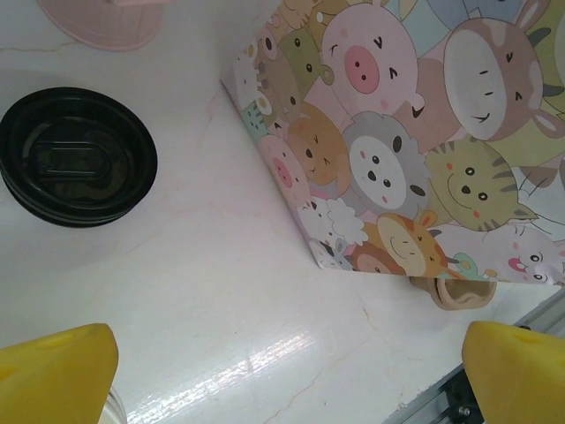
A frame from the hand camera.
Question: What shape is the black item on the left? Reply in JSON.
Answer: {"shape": "round"}

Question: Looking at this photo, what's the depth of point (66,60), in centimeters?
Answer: 26.0 centimeters

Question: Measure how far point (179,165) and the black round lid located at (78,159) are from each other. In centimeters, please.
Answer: 8.1 centimeters

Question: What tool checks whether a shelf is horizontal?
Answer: A spirit level

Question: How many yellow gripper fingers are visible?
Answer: Two

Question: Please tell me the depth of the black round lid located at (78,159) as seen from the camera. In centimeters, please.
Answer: 23.1 centimeters

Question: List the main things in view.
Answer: Black lid, cartoon animal sheet, pink object, tan object, yellow gripper fingers

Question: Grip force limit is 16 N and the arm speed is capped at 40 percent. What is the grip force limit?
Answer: 16 N

